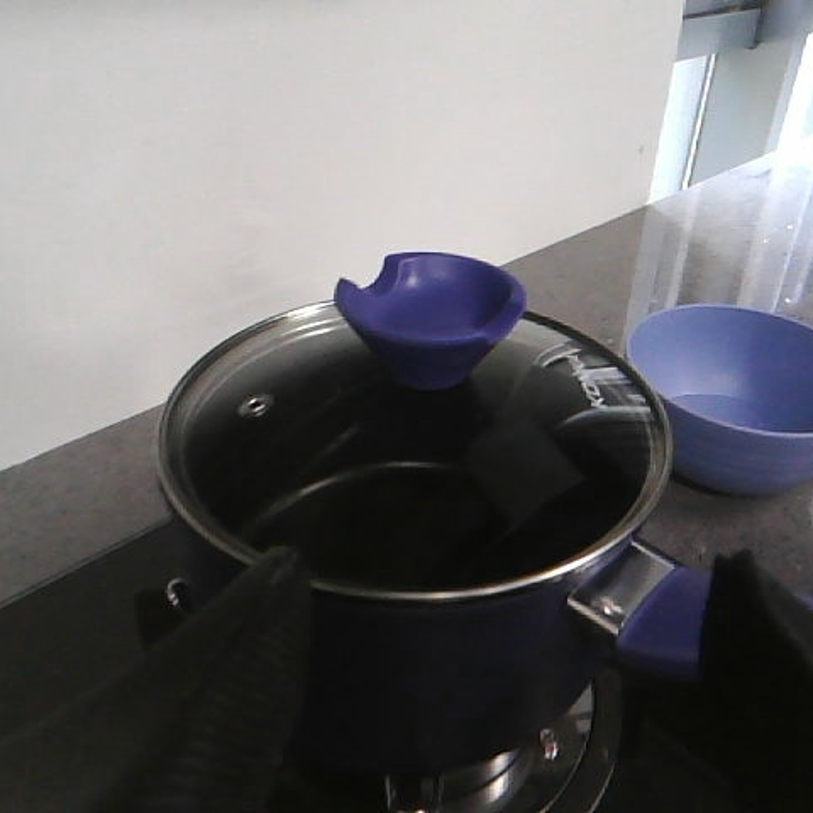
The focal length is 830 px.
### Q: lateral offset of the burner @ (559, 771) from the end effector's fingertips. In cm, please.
2.0 cm to the right

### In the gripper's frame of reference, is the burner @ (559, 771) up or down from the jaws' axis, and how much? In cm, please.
18.5 cm down

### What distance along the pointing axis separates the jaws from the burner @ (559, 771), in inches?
6.0 in

